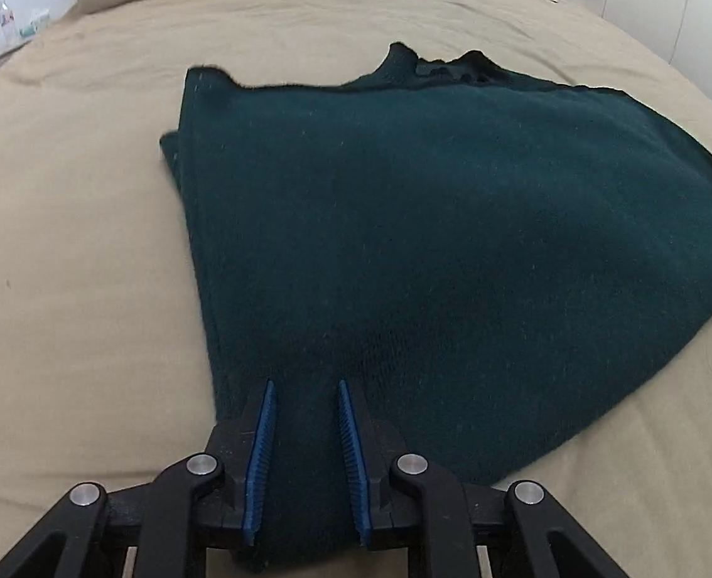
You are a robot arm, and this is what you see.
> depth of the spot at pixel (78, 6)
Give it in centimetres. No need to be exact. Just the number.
60
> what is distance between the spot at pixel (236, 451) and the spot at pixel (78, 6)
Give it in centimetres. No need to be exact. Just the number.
115
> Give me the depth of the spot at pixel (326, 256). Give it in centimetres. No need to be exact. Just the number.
15
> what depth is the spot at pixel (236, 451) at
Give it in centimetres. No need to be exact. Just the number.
8
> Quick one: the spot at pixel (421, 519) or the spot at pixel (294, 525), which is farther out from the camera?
spot at pixel (294, 525)
